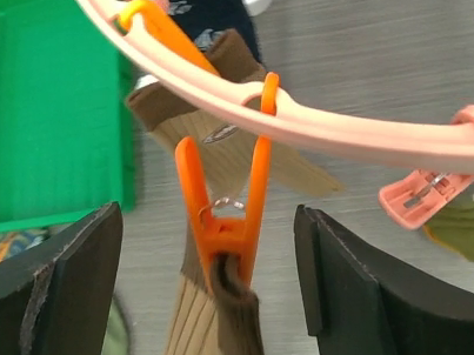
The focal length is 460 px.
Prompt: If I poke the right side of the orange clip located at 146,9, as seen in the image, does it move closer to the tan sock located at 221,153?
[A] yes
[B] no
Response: B

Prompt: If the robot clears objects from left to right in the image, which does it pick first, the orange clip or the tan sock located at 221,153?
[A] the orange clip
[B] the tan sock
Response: A

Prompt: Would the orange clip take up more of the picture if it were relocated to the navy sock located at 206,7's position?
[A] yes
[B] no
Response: B

